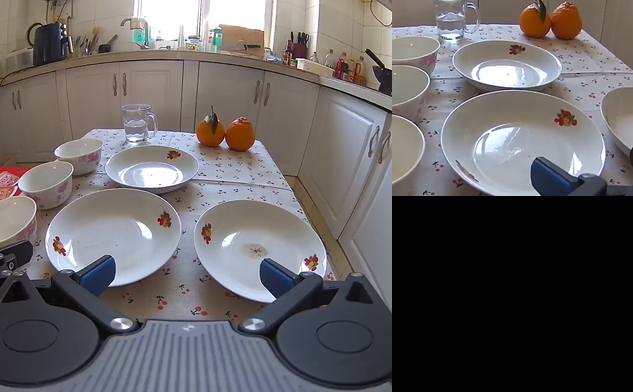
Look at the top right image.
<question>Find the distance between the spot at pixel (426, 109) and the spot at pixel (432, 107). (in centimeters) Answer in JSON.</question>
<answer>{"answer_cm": 1.0}</answer>
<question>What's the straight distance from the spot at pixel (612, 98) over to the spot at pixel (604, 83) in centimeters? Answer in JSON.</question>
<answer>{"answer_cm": 10.6}</answer>
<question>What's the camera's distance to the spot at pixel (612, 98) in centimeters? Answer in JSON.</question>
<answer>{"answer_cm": 38.0}</answer>
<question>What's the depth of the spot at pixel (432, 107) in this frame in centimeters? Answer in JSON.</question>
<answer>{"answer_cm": 36.8}</answer>
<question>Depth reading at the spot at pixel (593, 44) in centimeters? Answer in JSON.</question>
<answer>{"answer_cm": 65.2}</answer>
